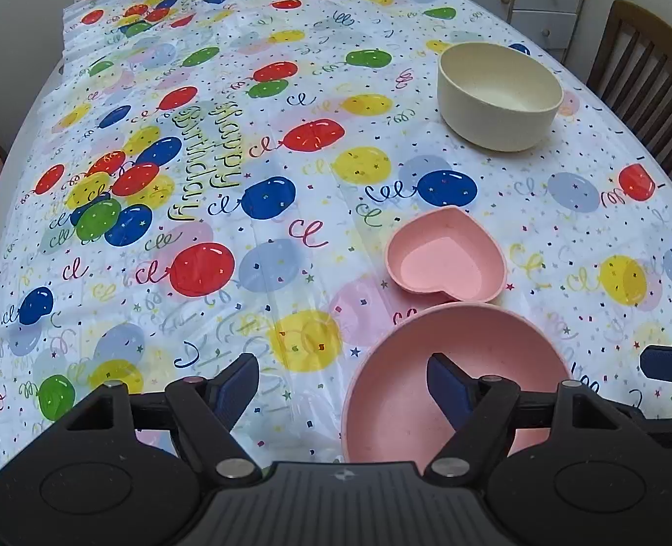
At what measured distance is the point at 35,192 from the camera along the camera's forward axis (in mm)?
326

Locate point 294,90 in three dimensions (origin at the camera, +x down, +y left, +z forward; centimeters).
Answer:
(-18.5, 4.2, 33.8)

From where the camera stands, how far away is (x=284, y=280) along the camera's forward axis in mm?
243

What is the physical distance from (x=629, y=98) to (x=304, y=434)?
113.3 cm

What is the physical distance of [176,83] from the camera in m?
0.379

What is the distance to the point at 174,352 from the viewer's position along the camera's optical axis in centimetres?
22.5

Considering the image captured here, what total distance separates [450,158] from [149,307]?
263 mm

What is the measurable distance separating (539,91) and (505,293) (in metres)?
0.200

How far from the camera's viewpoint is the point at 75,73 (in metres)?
0.474

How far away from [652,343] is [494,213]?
16.5 cm

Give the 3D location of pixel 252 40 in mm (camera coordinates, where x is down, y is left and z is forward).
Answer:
(-307, 112, 408)

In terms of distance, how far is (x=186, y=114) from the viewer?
13.39 inches

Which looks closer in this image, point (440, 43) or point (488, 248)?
point (488, 248)

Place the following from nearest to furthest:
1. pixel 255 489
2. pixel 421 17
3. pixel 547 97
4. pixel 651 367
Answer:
pixel 255 489, pixel 651 367, pixel 547 97, pixel 421 17

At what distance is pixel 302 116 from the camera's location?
318mm

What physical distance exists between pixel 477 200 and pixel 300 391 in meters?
0.187

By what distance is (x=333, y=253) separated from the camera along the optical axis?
0.248m

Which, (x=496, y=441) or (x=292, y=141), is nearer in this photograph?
(x=496, y=441)

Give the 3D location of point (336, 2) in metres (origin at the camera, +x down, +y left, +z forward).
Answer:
(-0.413, 0.001, 0.451)

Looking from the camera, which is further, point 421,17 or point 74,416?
point 421,17

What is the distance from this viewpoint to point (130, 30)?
19.76 inches

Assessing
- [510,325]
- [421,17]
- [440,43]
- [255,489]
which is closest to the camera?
[255,489]
